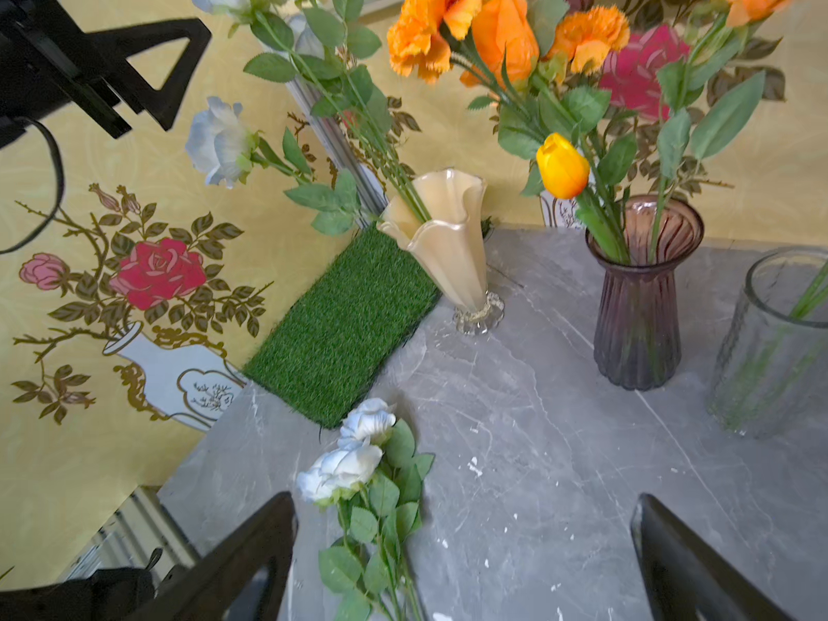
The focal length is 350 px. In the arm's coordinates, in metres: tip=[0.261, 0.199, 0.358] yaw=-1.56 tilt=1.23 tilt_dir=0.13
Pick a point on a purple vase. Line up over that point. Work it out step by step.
Purple vase: at (638, 339)
Going straight down, the gripper lands at: (571, 617)
Error right in the image ≈ 0.121 m
Error up in the image ≈ 0.209 m
Image right, in the arm's axes = (cos(yaw), sin(yaw)) = (cos(-1.56), sin(-1.56)) = (0.011, -1.000)
Image up, in the arm's axes = (-sin(yaw), cos(yaw)) = (1.000, 0.011)
Move = error right × image right + error up × image up = 0.121 × (0.011, -1.000) + 0.209 × (1.000, 0.011) = (0.210, -0.119) m
New position = tip + move = (0.261, 0.199) + (0.210, -0.119) = (0.471, 0.080) m
Distance to move = √(0.210² + (-0.119)²) = 0.241 m
Lined up to begin with (within 0.02 m)? 0.241 ≥ 0.02, so no
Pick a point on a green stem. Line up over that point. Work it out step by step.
Green stem: at (827, 266)
Going straight down, the gripper lands at: (571, 617)
Error right in the image ≈ 0.237 m
Error up in the image ≈ 0.173 m
Image right, in the arm's axes = (cos(yaw), sin(yaw)) = (cos(-1.56), sin(-1.56)) = (0.011, -1.000)
Image up, in the arm's axes = (-sin(yaw), cos(yaw)) = (1.000, 0.011)
Move = error right × image right + error up × image up = 0.237 × (0.011, -1.000) + 0.173 × (1.000, 0.011) = (0.176, -0.235) m
New position = tip + move = (0.261, 0.199) + (0.176, -0.235) = (0.437, -0.036) m
Distance to move = √(0.176² + (-0.235)²) = 0.294 m
Lined up to begin with (within 0.02 m)? 0.294 ≥ 0.02, so no
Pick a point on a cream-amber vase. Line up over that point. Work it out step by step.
Cream-amber vase: at (444, 242)
Going straight down, the gripper lands at: (571, 617)
Error right in the image ≈ -0.068 m
Error up in the image ≈ 0.320 m
Image right, in the arm's axes = (cos(yaw), sin(yaw)) = (cos(-1.56), sin(-1.56)) = (0.011, -1.000)
Image up, in the arm's axes = (-sin(yaw), cos(yaw)) = (1.000, 0.011)
Move = error right × image right + error up × image up = -0.068 × (0.011, -1.000) + 0.320 × (1.000, 0.011) = (0.319, 0.072) m
New position = tip + move = (0.261, 0.199) + (0.319, 0.072) = (0.580, 0.271) m
Distance to move = √(0.319² + 0.072²) = 0.327 m
Lined up to begin with (within 0.02 m)? 0.327 ≥ 0.02, so no
